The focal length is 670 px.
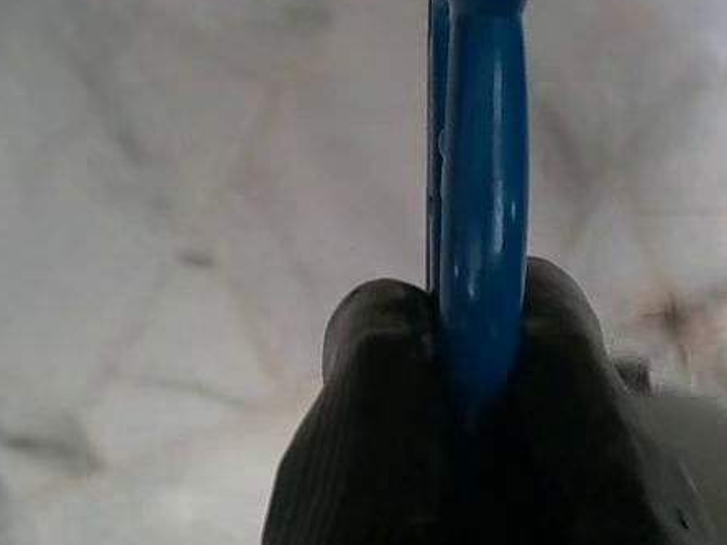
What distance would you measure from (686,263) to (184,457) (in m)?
0.53

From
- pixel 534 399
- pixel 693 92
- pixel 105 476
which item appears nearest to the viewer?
pixel 534 399

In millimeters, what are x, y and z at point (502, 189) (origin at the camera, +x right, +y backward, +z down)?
(14, -68, -9)

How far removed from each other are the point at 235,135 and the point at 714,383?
0.52m

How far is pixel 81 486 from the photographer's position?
27.36 inches

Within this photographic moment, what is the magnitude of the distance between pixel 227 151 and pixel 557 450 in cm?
62.7

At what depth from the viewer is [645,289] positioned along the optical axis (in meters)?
0.61

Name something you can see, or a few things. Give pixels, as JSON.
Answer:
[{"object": "thin blue plastic hanger", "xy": [481, 117]}]

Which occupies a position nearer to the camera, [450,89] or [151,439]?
[450,89]

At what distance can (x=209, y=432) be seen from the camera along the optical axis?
675 mm

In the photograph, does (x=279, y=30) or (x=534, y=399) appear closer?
(x=534, y=399)

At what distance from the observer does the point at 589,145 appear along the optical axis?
61.4cm

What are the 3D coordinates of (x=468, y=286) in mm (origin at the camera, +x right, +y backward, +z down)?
(11, -70, 1)

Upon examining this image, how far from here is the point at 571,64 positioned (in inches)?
24.12

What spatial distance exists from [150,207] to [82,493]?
0.30 m

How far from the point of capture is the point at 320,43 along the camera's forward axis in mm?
637

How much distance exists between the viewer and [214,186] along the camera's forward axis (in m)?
0.66

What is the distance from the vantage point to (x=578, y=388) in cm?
6.4
